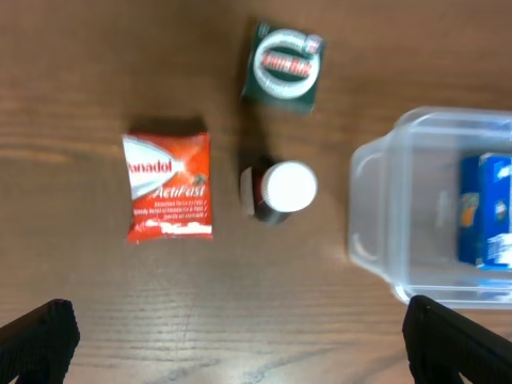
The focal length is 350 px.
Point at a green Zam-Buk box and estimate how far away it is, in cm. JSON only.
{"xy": [287, 51], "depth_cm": 29.2}
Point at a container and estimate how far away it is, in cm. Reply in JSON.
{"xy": [405, 164], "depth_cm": 22.5}
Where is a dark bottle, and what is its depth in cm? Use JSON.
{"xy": [277, 182], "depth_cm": 20.2}
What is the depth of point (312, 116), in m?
0.322
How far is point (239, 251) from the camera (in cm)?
31.2
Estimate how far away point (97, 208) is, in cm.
30.0
